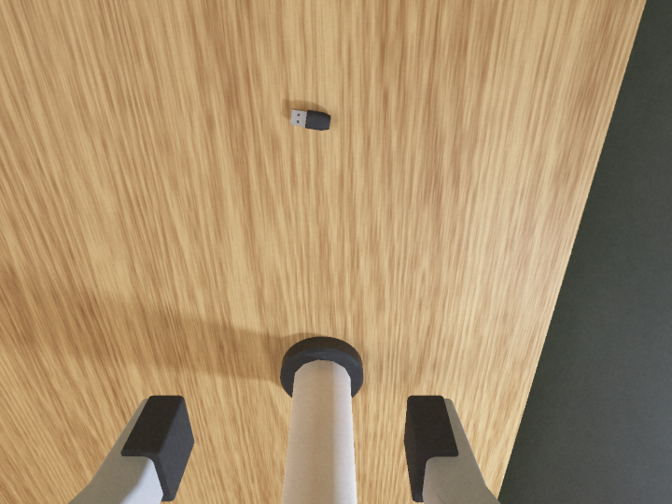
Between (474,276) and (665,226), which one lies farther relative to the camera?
(665,226)

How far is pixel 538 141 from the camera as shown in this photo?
1.182 ft

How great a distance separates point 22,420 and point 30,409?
25 mm

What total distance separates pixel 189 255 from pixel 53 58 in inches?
7.27

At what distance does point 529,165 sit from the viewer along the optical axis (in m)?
0.371

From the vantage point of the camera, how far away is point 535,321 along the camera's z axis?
1.498 ft

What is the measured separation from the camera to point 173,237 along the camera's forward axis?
1.317 feet

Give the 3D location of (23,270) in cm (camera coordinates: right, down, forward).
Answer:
(-29.8, 1.7, 41.7)

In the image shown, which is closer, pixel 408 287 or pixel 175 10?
pixel 175 10

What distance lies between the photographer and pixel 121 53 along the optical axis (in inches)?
12.73

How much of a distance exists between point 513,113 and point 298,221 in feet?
0.656

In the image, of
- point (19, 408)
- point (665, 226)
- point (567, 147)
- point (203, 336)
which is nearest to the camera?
point (567, 147)

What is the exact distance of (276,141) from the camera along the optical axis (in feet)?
1.173

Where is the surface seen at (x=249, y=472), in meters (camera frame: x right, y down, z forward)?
(-0.115, 0.293, 0.581)

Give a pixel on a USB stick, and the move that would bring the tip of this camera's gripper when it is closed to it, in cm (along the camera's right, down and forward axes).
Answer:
(310, 119), offset (-1.0, -14.5, 22.7)

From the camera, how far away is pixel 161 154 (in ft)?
1.188

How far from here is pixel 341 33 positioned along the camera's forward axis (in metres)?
0.318

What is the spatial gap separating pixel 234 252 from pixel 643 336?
0.670 metres
